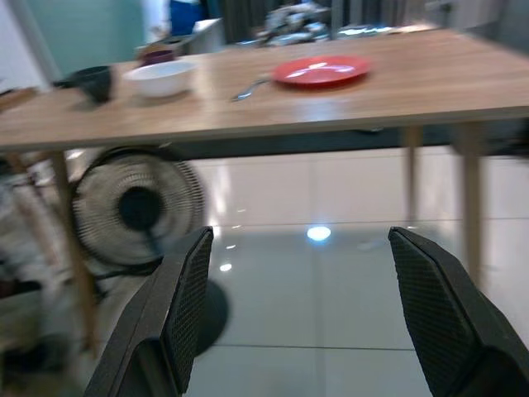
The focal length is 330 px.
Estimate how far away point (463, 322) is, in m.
0.068
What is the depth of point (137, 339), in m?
0.063
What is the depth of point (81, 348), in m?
0.931
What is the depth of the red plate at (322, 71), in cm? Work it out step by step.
Actual size ~ 18.9 cm
Opposite edges: (272, 74), (368, 70)
Size in the image = sqrt((368 - 272)**2 + (74 - 70)**2) = 96 px
Distance from the camera = focal length * actual size / size in the image = 330 * 18.9 / 96 = 65.0 cm
